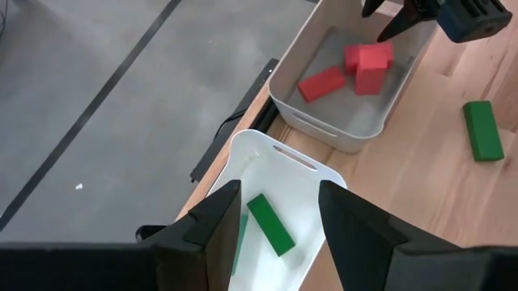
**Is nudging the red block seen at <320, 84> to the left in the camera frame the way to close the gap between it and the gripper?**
Yes.

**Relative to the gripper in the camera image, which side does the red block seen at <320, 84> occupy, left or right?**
Right.

